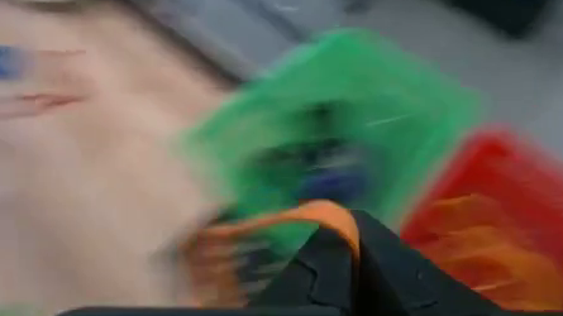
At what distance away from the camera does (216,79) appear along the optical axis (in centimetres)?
52.5

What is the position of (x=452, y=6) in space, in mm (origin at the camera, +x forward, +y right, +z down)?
(2170, 942, -833)

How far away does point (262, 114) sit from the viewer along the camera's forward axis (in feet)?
0.838

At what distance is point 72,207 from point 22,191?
0.054m

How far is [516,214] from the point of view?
255 mm

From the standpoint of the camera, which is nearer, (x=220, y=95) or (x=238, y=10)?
(x=220, y=95)

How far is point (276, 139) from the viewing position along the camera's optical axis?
11.01 inches

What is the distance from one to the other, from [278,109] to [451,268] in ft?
0.477

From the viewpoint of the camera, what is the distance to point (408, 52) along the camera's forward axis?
1.898m

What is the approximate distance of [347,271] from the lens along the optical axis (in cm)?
7.0

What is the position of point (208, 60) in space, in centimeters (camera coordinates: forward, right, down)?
(53.6, -9.3, -12.6)

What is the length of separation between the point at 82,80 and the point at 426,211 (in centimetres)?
44.2

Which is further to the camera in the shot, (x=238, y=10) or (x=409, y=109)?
(x=238, y=10)

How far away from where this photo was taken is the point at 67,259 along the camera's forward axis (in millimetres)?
376

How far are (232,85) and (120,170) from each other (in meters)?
0.170

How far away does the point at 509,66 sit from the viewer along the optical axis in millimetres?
1898

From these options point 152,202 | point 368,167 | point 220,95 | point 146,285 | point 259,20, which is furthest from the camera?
point 259,20
